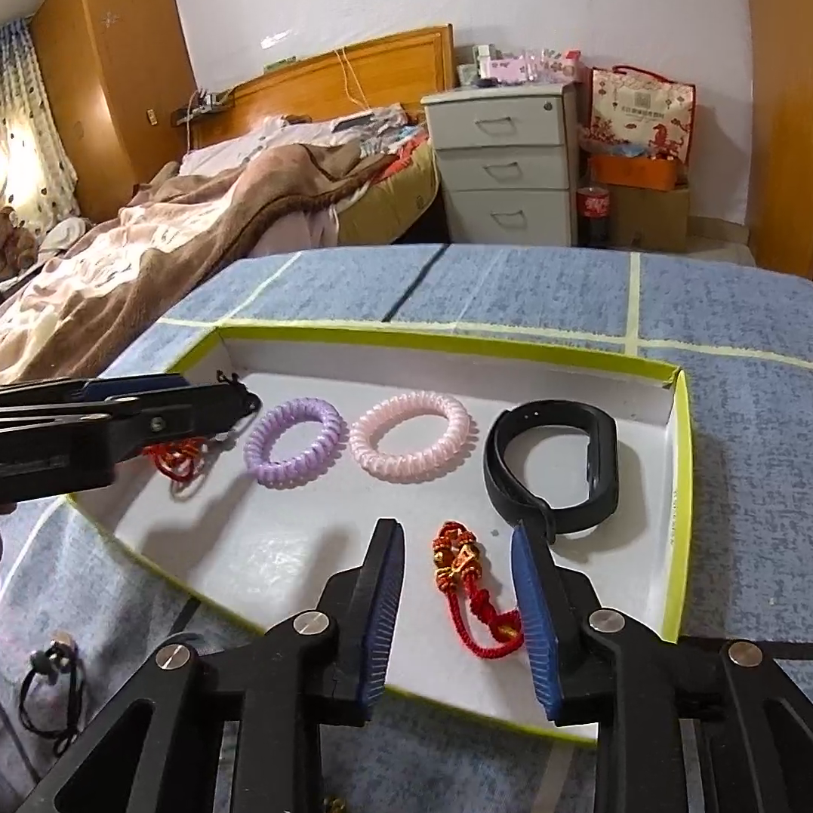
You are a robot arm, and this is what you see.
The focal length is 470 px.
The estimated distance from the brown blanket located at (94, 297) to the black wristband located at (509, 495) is 876 mm.
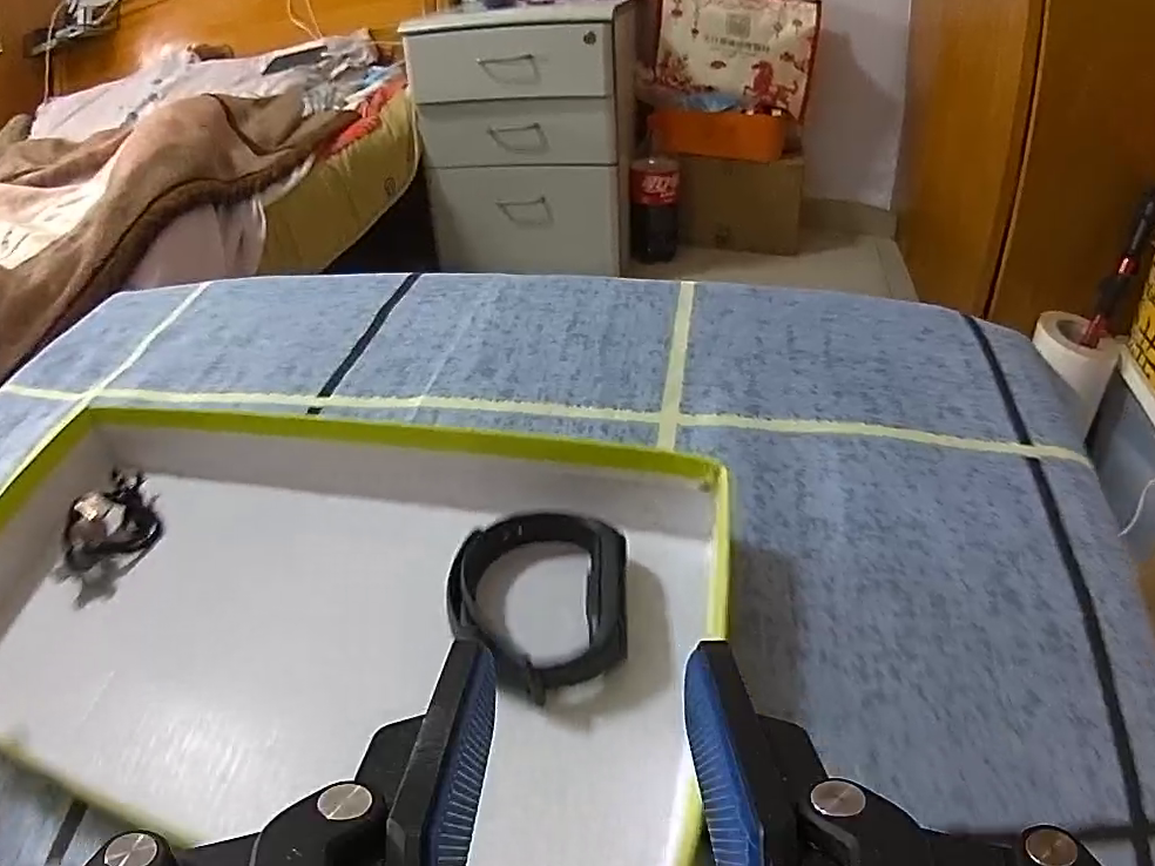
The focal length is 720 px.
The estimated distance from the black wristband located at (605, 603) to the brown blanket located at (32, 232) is 1148 mm.
